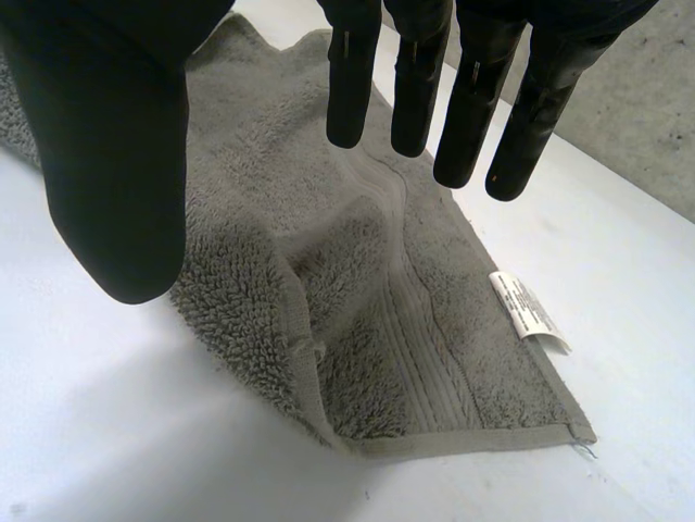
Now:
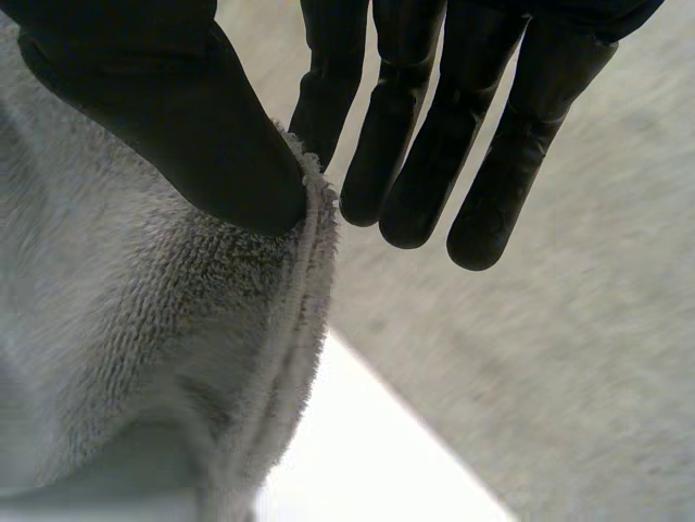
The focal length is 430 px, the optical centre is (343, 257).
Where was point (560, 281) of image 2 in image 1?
out of view
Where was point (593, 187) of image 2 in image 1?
out of view
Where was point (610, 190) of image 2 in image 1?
out of view
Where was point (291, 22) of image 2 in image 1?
out of view
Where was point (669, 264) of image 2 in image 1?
out of view
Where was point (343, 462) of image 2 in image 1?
out of view
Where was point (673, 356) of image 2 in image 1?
out of view
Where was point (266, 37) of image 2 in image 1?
out of view
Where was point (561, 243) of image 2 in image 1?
out of view
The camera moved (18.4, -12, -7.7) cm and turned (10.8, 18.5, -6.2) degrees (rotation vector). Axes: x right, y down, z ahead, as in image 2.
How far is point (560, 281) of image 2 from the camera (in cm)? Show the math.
In image 1: out of view, so can't triangulate
Depth by eye ≈ 64.4 cm
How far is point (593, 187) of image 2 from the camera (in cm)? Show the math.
In image 1: out of view, so can't triangulate
Depth by eye ≈ 62.0 cm
